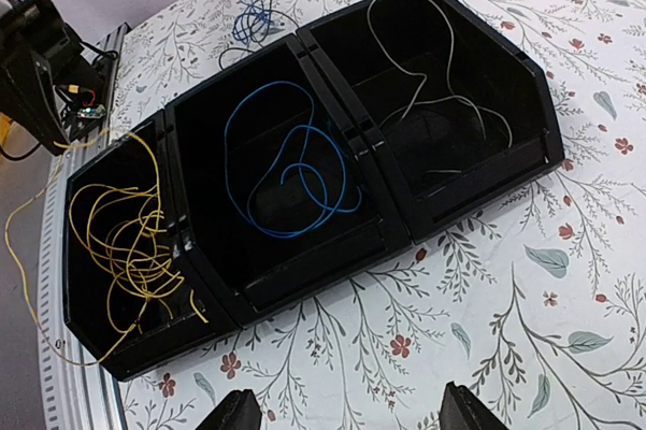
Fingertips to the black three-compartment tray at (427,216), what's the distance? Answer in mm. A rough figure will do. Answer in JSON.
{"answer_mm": 138}
